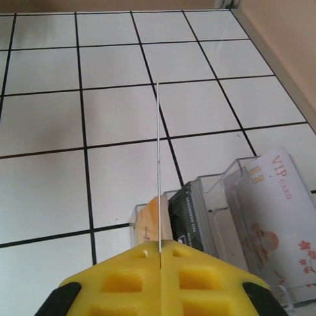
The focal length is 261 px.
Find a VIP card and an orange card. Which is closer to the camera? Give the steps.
VIP card: pixel (280, 217), depth ≈ 16.6 cm
Orange card: pixel (150, 220), depth ≈ 21.2 cm
Comparison: 16.6 < 21.2
Closer to the camera: VIP card
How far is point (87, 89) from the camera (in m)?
0.36
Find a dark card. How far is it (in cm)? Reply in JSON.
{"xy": [189, 214], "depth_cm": 19.2}
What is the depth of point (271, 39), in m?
0.46
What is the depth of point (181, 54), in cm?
41.8
